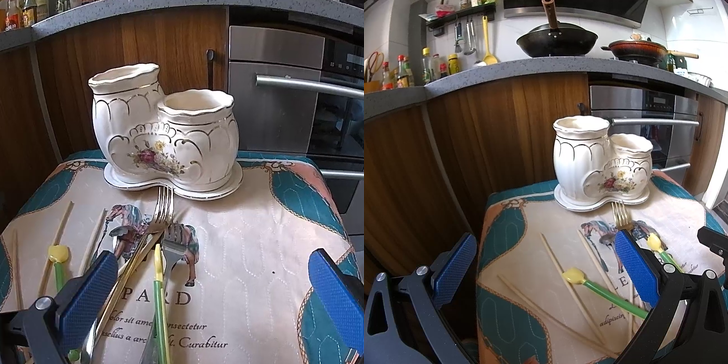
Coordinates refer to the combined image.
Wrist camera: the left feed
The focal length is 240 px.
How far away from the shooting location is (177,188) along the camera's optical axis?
280 mm

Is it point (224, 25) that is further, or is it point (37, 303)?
point (224, 25)

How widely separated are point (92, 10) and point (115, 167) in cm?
36.1

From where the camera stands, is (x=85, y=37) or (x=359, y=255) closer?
(x=85, y=37)

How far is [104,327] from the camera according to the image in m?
0.168

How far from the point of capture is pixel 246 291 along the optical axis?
0.186 m

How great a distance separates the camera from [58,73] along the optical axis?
0.489 metres

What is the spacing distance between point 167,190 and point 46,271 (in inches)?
6.86

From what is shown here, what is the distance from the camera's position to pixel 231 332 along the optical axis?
0.156 meters

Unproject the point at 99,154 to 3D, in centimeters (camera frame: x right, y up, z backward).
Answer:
(-14.7, 4.8, -39.8)

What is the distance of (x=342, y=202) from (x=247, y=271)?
57.2 cm

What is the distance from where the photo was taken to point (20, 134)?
1.541 feet

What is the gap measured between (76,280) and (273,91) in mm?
495

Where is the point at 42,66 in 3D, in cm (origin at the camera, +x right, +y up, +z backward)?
(-36.8, 29.4, -47.9)

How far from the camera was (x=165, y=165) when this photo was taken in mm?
263

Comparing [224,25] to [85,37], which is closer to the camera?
[224,25]

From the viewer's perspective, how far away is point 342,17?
0.296 metres

